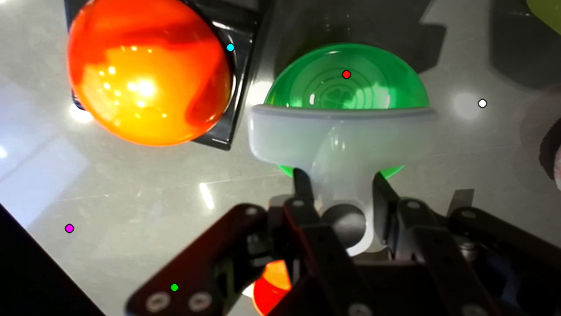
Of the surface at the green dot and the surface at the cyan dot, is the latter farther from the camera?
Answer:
yes
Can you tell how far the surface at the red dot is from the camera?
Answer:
About 250 mm.
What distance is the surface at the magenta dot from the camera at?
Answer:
About 417 mm.
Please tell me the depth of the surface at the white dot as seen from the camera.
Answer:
About 262 mm from the camera.
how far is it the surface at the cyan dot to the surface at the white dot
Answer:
It's about 209 mm.
